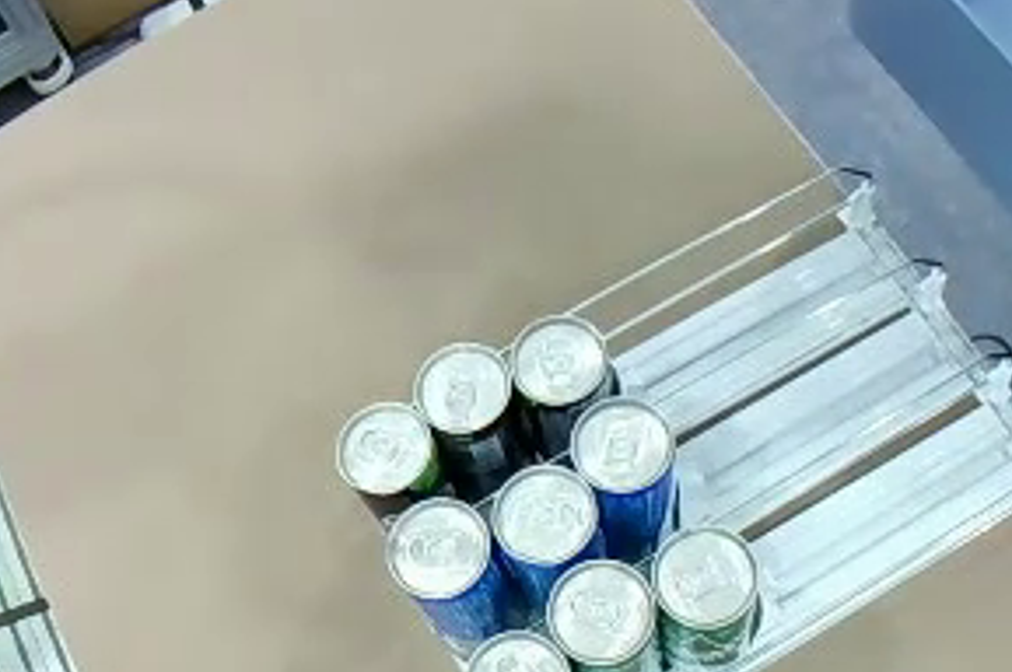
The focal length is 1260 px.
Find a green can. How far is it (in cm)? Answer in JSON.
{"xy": [702, 572], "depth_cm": 60.1}
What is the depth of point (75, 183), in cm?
84.9
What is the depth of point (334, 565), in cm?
75.1
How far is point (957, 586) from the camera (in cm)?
73.9
